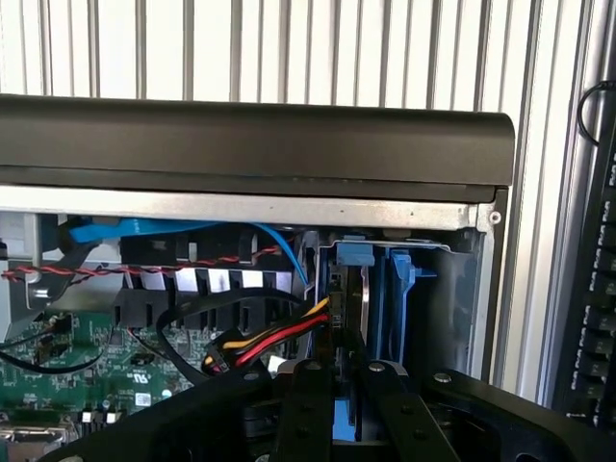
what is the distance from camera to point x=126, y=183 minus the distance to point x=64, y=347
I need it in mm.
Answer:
-168
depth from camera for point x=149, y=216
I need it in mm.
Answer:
156
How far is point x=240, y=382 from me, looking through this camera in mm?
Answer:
98
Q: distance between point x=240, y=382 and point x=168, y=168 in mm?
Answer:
93
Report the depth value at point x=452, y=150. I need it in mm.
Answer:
149
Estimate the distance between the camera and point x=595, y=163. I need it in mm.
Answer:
310
